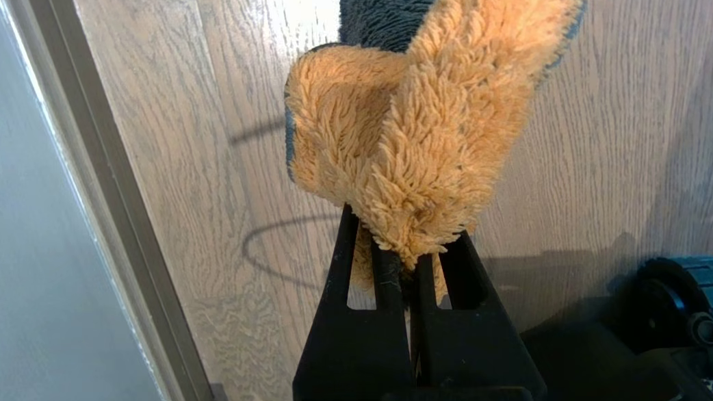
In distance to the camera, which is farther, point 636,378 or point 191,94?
point 191,94

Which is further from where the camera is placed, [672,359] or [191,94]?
[191,94]

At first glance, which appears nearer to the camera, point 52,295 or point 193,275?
point 52,295

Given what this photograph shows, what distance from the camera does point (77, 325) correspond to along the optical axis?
45.1cm

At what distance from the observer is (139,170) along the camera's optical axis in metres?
0.521

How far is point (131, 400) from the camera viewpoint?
1.729 ft

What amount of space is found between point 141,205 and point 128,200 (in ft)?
0.079

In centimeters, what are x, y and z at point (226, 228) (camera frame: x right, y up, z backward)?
(-16.0, -3.5, -55.5)

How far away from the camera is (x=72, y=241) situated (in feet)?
1.466

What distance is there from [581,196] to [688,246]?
16.0 centimetres

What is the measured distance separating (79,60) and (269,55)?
18.8cm

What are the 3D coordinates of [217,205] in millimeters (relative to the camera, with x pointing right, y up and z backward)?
(-167, -6, -540)

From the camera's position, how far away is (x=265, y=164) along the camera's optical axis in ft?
1.695

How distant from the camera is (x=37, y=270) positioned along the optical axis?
15.96 inches

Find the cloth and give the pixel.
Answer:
(424, 122)

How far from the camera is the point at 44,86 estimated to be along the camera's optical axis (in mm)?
408

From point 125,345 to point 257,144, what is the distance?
0.915 feet

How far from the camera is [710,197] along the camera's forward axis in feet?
1.722
